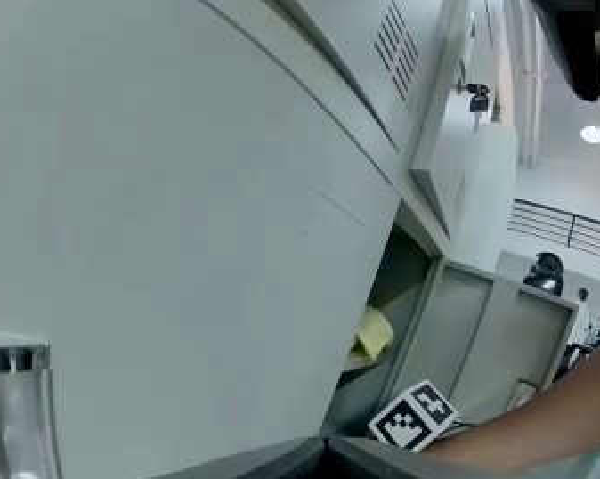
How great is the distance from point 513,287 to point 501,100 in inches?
230.06

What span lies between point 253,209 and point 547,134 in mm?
7497

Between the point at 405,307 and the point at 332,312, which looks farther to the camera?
the point at 405,307

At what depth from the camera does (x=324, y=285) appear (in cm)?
19.5

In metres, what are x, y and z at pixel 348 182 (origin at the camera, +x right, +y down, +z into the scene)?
(0.033, -0.041, 0.193)

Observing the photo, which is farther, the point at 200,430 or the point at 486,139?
the point at 486,139

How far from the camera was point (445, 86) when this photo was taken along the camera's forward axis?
10.62 inches

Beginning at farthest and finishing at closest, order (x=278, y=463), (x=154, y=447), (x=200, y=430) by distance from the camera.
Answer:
(x=200, y=430) > (x=154, y=447) > (x=278, y=463)

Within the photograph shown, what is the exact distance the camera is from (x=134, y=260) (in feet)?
0.33

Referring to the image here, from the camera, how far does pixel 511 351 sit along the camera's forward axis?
1.146 ft

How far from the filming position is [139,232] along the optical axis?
3.98 inches

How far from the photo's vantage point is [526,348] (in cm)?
33.9

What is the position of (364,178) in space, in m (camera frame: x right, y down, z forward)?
(0.048, -0.047, 0.207)

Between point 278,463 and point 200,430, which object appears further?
point 200,430

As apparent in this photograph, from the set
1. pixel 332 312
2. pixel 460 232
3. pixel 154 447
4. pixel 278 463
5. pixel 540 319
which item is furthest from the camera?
pixel 460 232

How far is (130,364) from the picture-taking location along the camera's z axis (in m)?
0.10

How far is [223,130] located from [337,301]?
149 mm

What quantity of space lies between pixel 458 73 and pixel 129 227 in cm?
37.6

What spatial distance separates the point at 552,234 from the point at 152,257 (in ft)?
24.38

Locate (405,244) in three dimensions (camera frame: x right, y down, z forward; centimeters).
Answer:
(19.9, 0.5, 49.3)

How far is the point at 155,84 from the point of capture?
0.10 m

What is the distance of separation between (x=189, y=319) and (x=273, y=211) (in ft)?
0.23

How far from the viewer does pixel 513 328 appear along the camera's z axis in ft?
1.17
